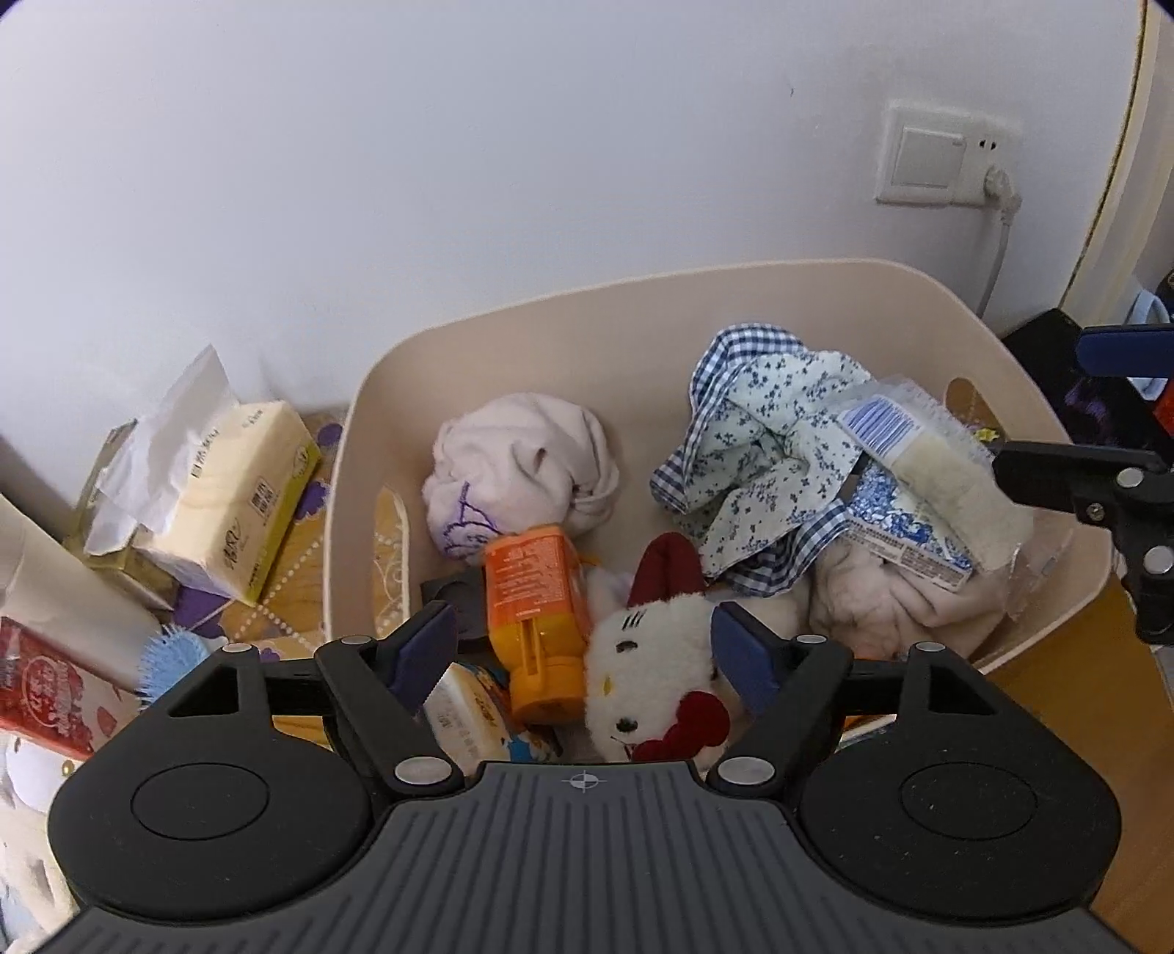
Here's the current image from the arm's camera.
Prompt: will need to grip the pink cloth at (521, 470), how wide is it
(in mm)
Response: about 63 millimeters

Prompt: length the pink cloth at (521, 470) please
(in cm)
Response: about 9 centimeters

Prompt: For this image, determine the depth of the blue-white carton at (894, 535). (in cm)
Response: about 20 centimeters

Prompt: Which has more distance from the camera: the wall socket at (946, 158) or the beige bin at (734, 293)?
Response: the wall socket

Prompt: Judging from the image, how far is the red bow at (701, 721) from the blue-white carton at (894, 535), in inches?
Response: about 4 inches

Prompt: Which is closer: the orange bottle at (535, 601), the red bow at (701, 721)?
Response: the red bow

